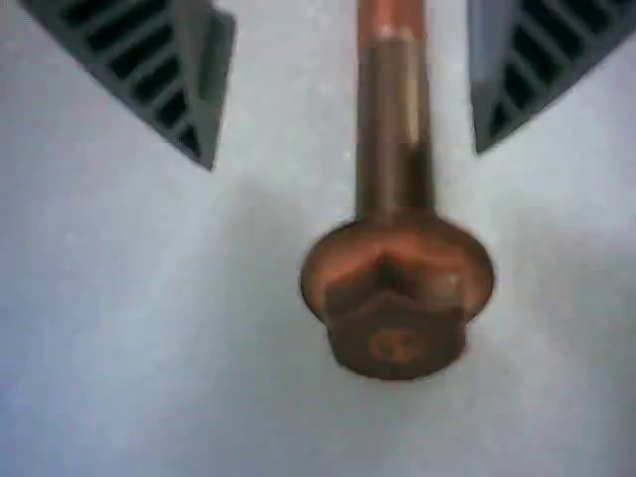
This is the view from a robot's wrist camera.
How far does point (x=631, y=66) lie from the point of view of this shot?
It's 9.7 centimetres away.
